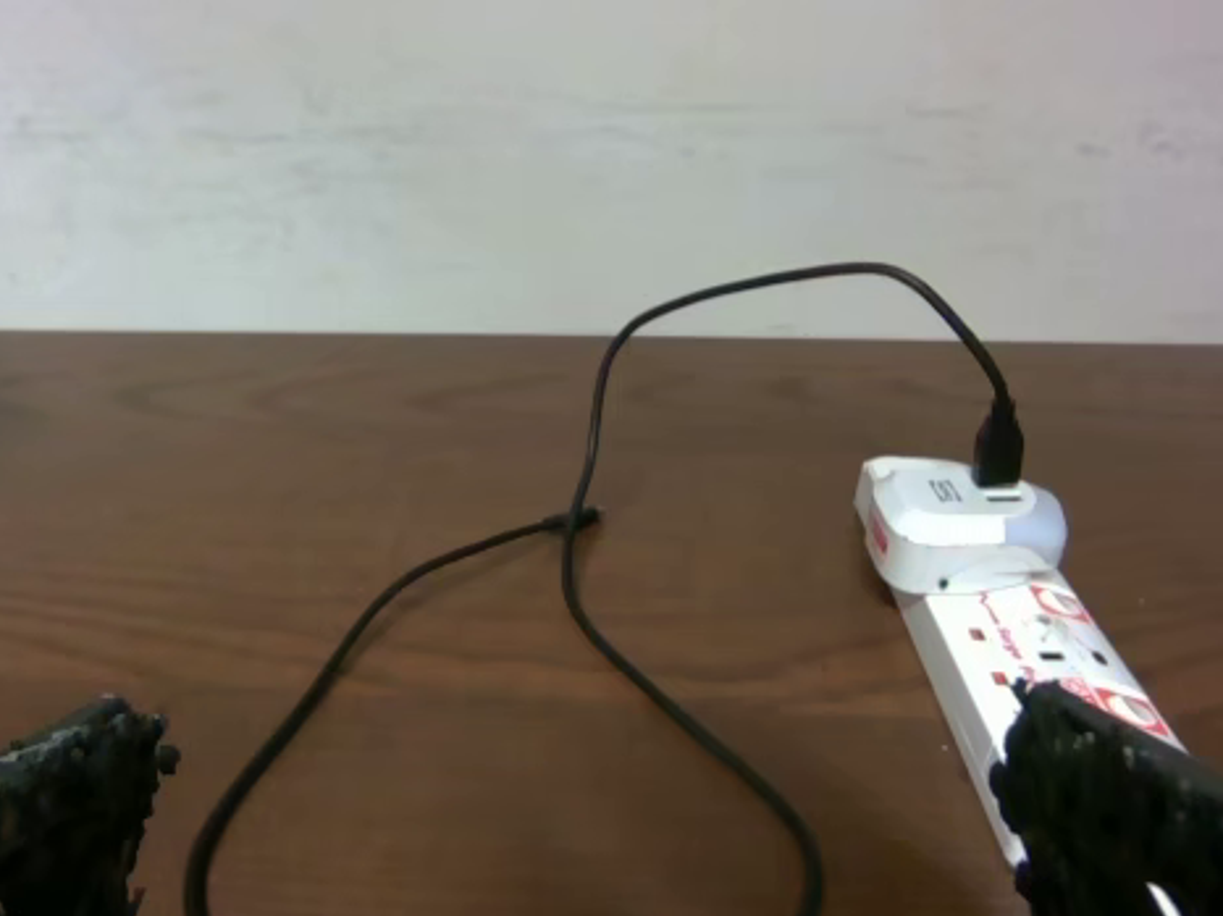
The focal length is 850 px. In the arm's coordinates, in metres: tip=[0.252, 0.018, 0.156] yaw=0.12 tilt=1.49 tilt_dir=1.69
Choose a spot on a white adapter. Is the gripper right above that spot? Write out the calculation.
White adapter: at (964, 539)
Spot straight below the gripper: below the image
Offset right in the image ≈ 0.146 m
Offset up in the image ≈ 0.197 m
Image right, in the arm's axes = (cos(yaw), sin(yaw)) = (cos(0.12), sin(0.12)) = (0.993, 0.120)
Image up, in the arm's axes = (-sin(yaw), cos(yaw)) = (-0.120, 0.993)
Move = offset right · image right + offset up · image up = 0.146 · (0.993, 0.120) + 0.197 · (-0.120, 0.993) = (0.121, 0.213) m
Target = tip + move = (0.252, 0.018) + (0.121, 0.213) = (0.373, 0.231) m
Distance to move = √(0.121² + 0.213²) = 0.245 m
Lined up (within 0.02 m)? 0.245 ≥ 0.02, so no
